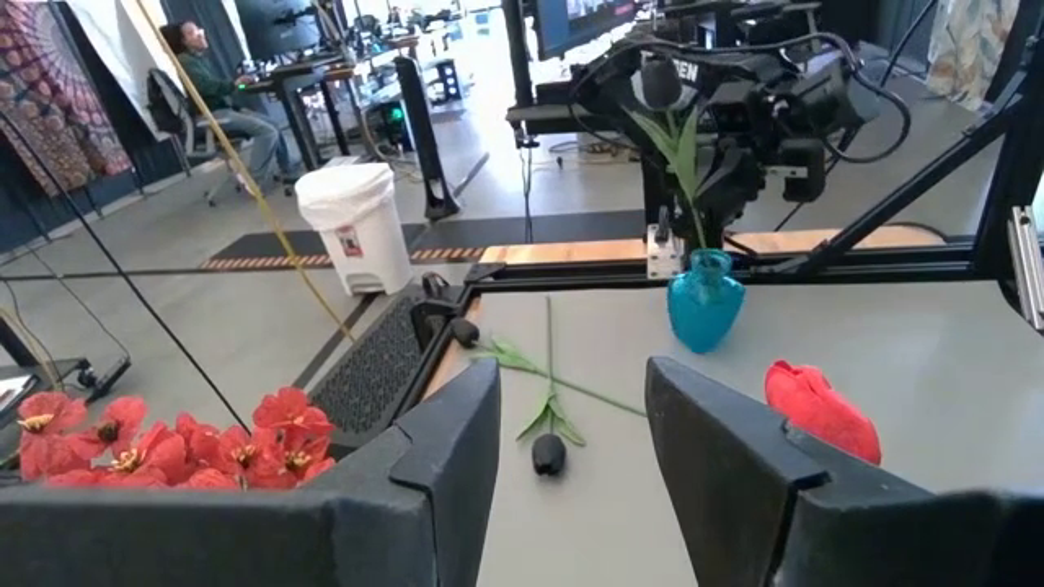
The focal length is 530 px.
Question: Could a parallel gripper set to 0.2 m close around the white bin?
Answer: No.

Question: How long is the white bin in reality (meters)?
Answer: 0.63 m.

